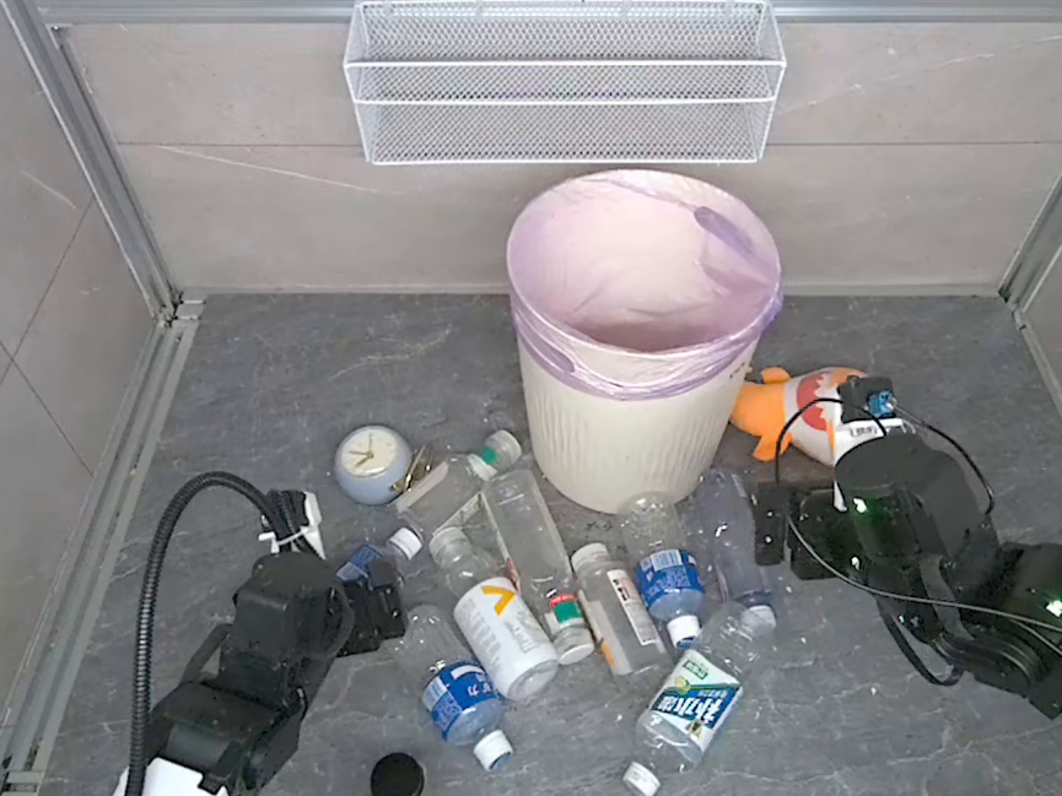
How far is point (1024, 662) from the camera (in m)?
0.476
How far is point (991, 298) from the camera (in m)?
1.250
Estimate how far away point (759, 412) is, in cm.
105.0
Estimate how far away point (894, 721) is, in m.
0.872
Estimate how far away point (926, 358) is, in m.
1.164
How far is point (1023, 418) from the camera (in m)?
1.107
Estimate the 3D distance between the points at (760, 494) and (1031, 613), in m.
0.209
